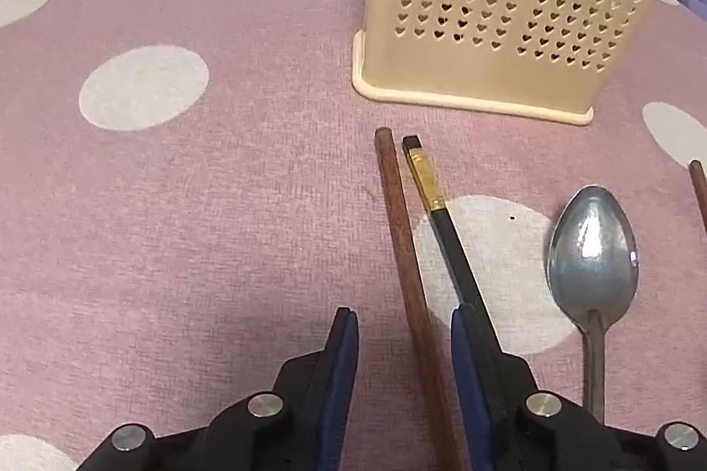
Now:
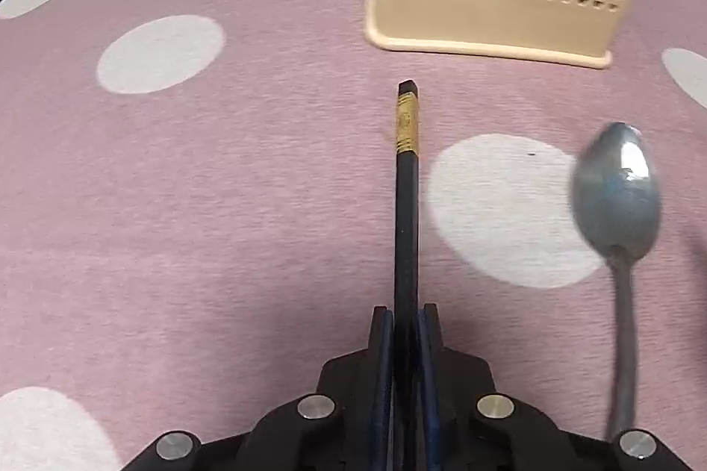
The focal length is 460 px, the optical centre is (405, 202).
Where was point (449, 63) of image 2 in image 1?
[435, 117]
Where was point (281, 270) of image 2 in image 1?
[268, 332]
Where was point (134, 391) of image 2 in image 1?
hidden
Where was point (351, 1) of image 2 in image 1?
[338, 43]
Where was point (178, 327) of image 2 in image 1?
[166, 384]
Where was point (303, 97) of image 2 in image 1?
[289, 148]
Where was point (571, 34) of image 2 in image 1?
[556, 92]
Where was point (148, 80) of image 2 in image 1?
[132, 116]
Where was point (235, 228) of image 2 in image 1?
[221, 286]
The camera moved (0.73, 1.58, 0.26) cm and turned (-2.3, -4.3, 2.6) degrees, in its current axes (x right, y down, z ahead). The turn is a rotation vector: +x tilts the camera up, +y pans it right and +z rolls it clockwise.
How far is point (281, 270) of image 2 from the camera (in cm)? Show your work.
Match in image 1: (268, 332)
Lens distortion: too large to triangulate
Depth by eye: about 13.8 cm
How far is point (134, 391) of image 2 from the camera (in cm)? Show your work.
Match in image 1: hidden, so can't triangulate
Depth by eye: about 10.8 cm
